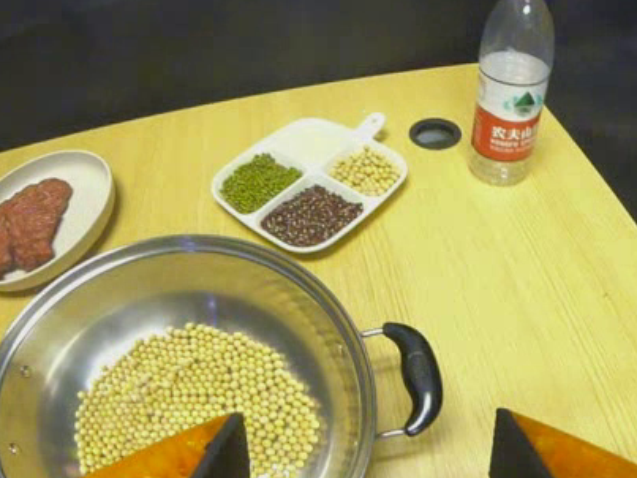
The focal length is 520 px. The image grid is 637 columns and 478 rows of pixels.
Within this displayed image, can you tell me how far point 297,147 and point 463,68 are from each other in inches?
10.85

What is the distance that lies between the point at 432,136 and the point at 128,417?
415 millimetres

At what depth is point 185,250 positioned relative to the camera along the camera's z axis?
359mm

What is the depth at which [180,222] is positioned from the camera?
0.48 m

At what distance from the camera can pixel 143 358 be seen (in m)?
0.37

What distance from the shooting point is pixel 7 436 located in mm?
283

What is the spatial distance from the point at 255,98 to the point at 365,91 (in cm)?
14.3

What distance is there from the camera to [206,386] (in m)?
0.35

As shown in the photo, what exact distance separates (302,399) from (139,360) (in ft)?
0.45

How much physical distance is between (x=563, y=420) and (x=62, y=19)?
2.307ft

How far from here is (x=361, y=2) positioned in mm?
553

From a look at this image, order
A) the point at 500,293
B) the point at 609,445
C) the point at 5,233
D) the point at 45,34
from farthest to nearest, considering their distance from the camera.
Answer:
the point at 45,34, the point at 5,233, the point at 500,293, the point at 609,445

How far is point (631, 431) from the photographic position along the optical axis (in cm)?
26.4

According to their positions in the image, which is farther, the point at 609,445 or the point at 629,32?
the point at 629,32

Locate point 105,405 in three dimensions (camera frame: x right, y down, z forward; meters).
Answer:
(-0.165, 0.145, 0.347)

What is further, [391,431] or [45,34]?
[45,34]

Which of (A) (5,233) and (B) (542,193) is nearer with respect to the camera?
(B) (542,193)

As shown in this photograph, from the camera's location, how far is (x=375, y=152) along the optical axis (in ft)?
1.60

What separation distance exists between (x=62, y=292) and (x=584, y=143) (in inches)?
28.21

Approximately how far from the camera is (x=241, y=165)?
0.51 m

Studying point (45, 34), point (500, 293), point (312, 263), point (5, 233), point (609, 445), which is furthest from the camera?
point (45, 34)

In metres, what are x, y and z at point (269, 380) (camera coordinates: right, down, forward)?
(-0.036, 0.114, 0.347)

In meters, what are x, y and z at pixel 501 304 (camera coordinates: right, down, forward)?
(0.136, 0.057, 0.358)
